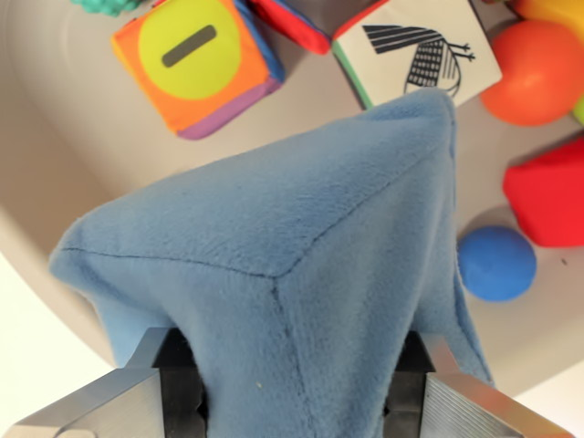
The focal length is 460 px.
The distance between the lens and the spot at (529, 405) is 18 in.
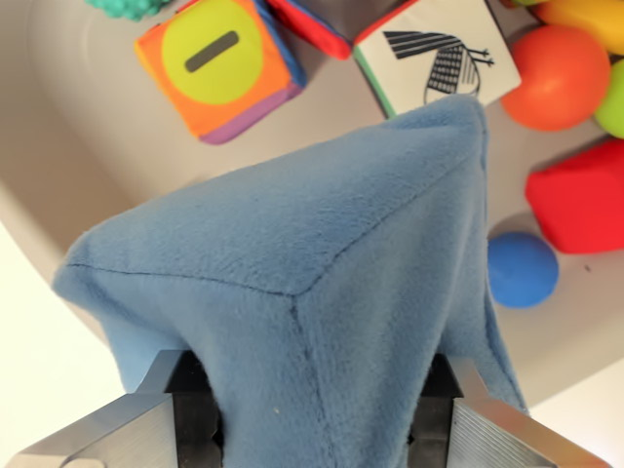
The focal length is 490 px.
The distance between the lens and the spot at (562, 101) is 13 in.
